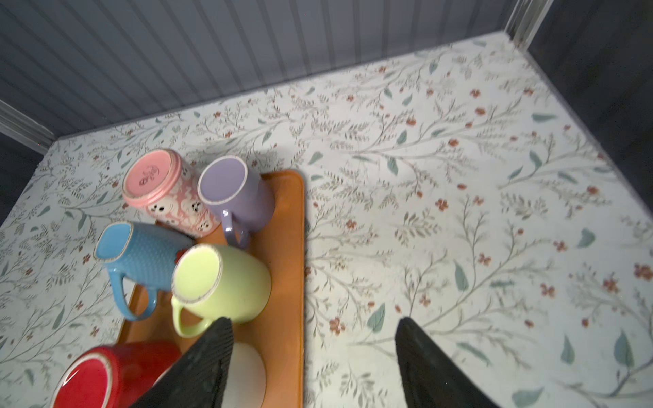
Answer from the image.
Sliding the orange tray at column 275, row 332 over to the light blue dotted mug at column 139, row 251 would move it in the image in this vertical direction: up.
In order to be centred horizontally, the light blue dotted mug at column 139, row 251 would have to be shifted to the right.
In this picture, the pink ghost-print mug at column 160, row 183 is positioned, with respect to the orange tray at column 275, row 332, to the left.
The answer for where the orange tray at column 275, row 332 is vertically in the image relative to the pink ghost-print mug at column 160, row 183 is down.
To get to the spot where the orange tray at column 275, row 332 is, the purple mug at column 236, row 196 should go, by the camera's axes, 2.0 inches to the right, 6.4 inches down and 0.2 inches back.
